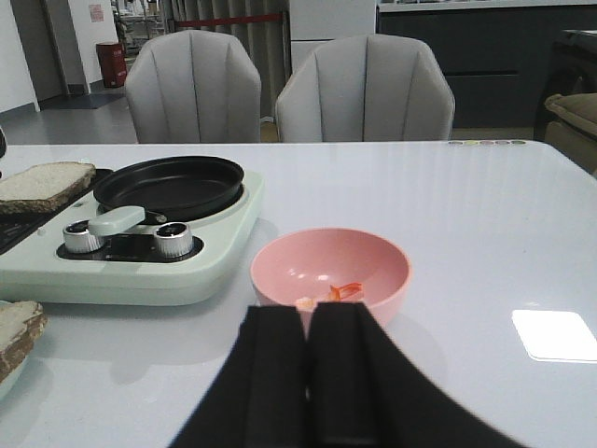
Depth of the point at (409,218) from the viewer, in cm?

58.4 cm

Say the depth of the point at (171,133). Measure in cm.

176.1 cm

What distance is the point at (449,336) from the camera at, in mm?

382 mm

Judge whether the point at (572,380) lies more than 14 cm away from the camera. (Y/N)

Y

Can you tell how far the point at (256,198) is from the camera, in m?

0.519 m

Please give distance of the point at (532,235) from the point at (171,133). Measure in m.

1.477 m

